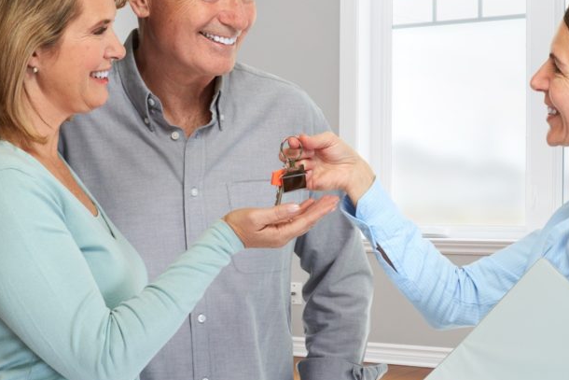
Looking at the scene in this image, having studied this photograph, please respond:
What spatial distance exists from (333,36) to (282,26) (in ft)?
1.29

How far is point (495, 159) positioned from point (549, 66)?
14.2 feet

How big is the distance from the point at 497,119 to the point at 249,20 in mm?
4181

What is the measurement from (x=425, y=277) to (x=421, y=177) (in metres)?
4.41

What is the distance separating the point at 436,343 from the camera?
5566 mm

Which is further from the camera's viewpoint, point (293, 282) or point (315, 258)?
point (293, 282)

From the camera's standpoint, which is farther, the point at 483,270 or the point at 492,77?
the point at 492,77

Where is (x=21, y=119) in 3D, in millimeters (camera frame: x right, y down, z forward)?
(-314, -85, 1151)

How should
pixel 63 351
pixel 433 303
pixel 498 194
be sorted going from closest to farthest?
pixel 63 351 → pixel 433 303 → pixel 498 194

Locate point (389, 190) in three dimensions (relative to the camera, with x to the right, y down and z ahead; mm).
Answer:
(658, 6, 5890)

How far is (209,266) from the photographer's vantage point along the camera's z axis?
1129mm

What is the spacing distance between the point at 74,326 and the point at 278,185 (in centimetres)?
41

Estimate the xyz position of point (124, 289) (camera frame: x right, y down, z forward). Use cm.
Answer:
(-20, 12, 118)

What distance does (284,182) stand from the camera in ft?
4.41

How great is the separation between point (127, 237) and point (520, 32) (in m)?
4.45

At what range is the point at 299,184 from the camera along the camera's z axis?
4.55ft

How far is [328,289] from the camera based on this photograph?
168 cm

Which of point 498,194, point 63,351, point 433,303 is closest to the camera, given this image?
point 63,351

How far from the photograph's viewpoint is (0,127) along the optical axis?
1.13 m

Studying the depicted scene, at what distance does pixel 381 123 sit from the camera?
594 cm

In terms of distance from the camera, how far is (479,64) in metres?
5.61

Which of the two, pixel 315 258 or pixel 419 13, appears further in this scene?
pixel 419 13

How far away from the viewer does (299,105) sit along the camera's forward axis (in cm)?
166
